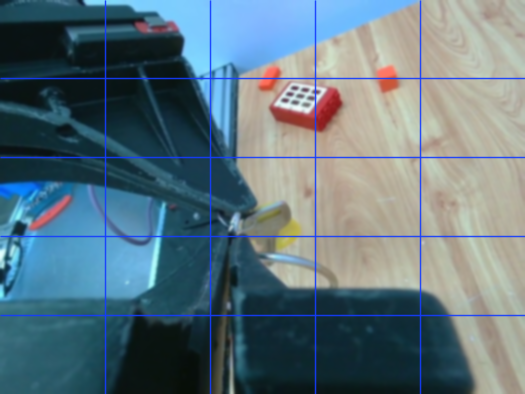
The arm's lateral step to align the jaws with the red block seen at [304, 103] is 98 mm right.
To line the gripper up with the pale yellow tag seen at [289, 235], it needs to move 28 mm right.
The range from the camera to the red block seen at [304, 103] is 552 mm.
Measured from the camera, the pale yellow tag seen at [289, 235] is 175 mm away.
